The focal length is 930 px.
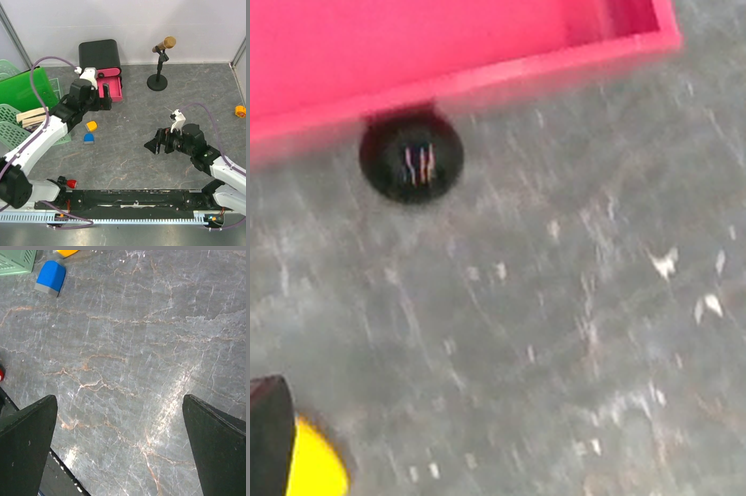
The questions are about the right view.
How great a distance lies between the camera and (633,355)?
1.157 feet

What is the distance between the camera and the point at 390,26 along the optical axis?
0.290 meters

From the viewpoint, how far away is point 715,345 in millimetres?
357

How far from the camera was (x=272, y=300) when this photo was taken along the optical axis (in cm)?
33.9

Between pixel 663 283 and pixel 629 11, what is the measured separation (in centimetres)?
11.4

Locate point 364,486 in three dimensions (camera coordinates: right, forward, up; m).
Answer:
(-0.047, 0.332, -0.086)

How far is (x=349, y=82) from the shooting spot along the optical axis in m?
0.286

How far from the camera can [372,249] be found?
0.347m

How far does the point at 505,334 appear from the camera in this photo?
0.348m

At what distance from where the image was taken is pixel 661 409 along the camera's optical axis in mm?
350

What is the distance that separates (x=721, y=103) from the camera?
0.374m

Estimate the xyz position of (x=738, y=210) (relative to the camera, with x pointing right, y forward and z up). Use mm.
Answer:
(97, 367, 15)

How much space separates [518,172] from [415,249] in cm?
4.9

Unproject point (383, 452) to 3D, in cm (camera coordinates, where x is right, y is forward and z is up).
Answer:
(-4.1, 33.5, -7.4)
